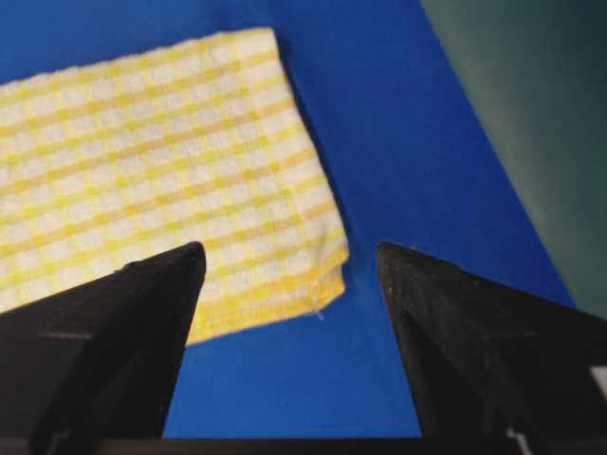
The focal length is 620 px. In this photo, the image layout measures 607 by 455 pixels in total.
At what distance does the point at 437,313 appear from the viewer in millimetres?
110

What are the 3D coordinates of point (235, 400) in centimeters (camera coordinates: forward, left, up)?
(25.9, 2.7, -6.9)

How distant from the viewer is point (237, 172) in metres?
0.28

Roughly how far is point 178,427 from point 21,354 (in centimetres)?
18.5

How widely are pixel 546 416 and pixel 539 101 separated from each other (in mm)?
283

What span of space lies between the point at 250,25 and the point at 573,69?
0.17 meters

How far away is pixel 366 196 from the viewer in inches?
11.54

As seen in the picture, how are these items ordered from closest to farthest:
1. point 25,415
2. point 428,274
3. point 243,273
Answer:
point 25,415
point 428,274
point 243,273

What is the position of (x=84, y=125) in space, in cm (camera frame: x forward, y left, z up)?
(28.2, 9.8, 5.1)

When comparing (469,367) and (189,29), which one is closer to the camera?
(469,367)

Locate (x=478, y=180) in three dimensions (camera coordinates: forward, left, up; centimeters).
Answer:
(30.3, -8.8, 2.7)

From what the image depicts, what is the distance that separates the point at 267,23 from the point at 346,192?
0.10 meters

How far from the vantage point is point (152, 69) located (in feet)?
0.97

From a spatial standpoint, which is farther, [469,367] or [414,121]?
[414,121]

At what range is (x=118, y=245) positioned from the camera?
268 millimetres

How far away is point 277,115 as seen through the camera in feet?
0.97

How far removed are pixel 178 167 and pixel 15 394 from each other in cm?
21.7

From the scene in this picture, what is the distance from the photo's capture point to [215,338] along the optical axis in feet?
0.87

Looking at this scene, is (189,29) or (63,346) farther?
(189,29)

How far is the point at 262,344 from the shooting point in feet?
0.88

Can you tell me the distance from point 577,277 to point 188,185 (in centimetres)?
18.8

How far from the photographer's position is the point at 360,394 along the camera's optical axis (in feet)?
0.87

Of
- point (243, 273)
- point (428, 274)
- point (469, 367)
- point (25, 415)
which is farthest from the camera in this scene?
point (243, 273)
